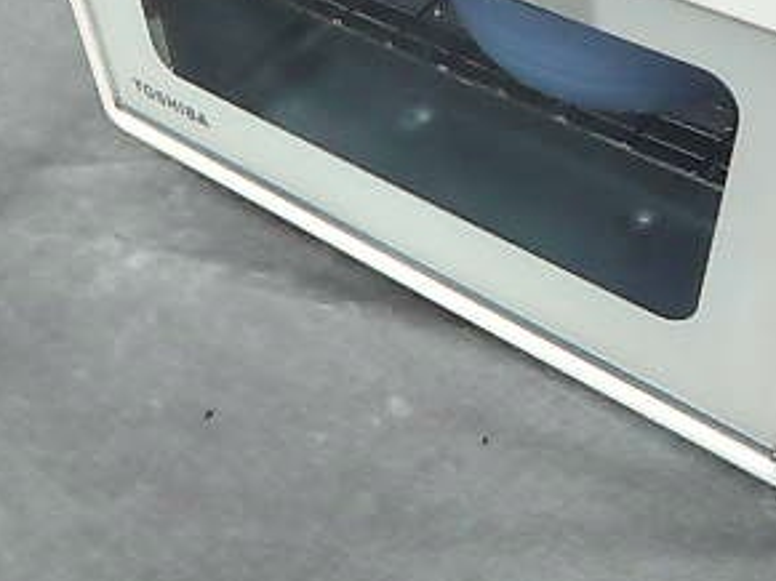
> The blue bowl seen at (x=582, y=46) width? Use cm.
Somewhere near 2.1 cm.
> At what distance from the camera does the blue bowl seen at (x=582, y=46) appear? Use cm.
I'd estimate 30.4 cm.
